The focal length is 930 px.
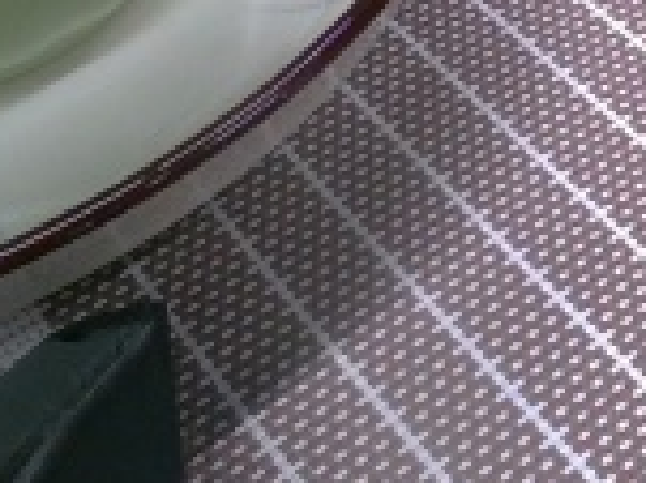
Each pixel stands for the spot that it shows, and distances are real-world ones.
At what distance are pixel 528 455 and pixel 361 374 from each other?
0.071ft

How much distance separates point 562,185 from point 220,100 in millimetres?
49

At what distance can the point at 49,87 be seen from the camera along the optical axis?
13.7 centimetres

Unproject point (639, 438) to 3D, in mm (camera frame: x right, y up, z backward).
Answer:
(36, -22, -101)

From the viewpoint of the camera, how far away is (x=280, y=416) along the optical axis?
0.352 feet

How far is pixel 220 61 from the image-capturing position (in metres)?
0.139

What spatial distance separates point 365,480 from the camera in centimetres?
10.2

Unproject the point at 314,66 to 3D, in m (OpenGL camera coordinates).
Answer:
(0.000, 0.017, -0.092)

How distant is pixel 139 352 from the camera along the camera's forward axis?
0.272ft

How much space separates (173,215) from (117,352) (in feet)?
0.055

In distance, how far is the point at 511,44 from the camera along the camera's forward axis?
0.444 feet

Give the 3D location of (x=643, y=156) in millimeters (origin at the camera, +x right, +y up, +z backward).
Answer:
(44, 12, -122)

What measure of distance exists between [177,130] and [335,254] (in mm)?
30

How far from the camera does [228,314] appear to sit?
0.379ft

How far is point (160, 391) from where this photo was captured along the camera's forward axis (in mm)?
88

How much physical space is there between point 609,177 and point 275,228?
4.5 centimetres

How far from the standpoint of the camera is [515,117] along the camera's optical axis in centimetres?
12.8

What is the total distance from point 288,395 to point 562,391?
0.032 meters
